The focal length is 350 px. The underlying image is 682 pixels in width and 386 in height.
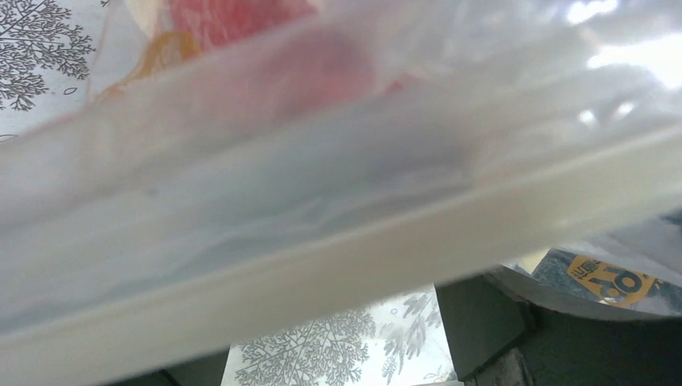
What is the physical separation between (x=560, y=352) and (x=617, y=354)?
0.034 ft

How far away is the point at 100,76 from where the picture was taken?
6.56 inches

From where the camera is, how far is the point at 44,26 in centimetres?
16.1

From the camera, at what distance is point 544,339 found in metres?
0.06

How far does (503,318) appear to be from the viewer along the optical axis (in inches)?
3.18

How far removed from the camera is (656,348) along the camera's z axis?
0.148 feet

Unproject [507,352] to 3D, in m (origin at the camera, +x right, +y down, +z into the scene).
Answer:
(0.038, 0.036, 0.078)

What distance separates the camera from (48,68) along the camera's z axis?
0.16 metres

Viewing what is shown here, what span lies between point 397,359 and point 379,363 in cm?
1.5

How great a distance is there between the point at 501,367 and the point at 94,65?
209 millimetres

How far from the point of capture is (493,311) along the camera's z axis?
3.38 inches

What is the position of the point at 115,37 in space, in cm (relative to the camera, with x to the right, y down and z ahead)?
(-11.4, -8.0, 17.2)

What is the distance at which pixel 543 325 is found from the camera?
0.212 ft

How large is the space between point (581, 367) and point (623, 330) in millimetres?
15

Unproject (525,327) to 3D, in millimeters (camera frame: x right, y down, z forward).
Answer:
(38, 27, 70)

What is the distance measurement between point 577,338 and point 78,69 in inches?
8.42

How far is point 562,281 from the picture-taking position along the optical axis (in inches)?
12.07

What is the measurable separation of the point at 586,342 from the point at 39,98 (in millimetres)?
210
